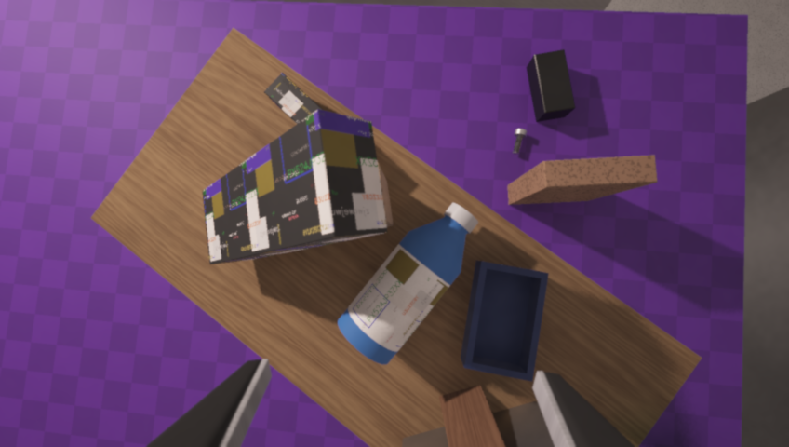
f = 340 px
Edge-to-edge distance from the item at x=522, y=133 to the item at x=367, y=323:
0.082 metres
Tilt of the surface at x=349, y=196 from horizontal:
49 deg
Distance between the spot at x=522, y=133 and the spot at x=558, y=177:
0.109 metres
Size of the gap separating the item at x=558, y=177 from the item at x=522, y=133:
0.030 metres
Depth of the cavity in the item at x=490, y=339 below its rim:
0.023 metres
